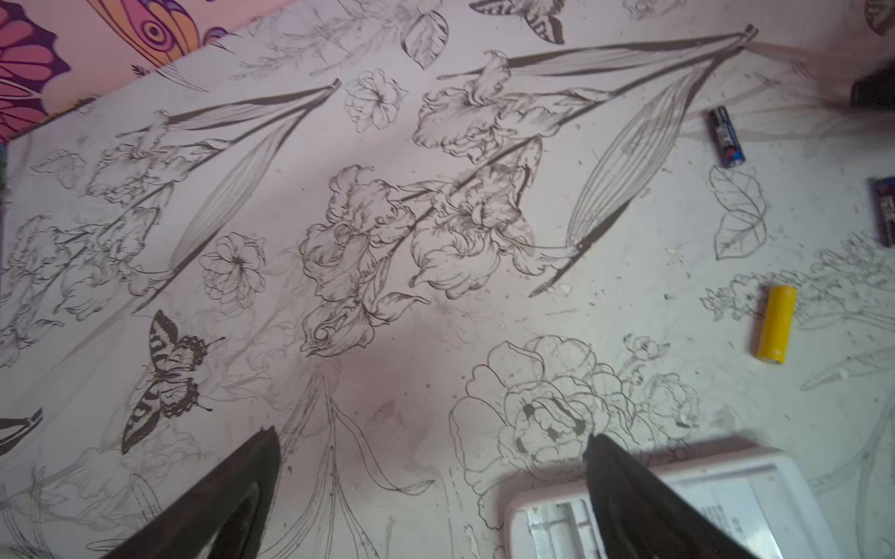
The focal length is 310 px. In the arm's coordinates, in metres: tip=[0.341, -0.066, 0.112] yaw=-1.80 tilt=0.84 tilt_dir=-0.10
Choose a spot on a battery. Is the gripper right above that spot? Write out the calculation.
Battery: at (732, 150)
Where the gripper would land: (451, 428)
Offset right in the picture ≈ 0.195 m
Offset up in the picture ≈ 0.159 m
Picture right, in the arm's axes = (cos(yaw), sin(yaw)) = (cos(-1.80), sin(-1.80)) = (-0.227, -0.974)
Picture up, in the arm's axes = (-sin(yaw), cos(yaw)) = (0.974, -0.227)
Move = offset right × picture right + offset up × picture up = 0.195 × (-0.227, -0.974) + 0.159 × (0.974, -0.227) = (0.111, -0.226) m
Goal = tip + move = (0.341, -0.066) + (0.111, -0.226) = (0.452, -0.292) m
Distance to move = √(0.111² + (-0.226)²) = 0.252 m
Lined up (within 0.02 m)? 0.252 ≥ 0.02, so no
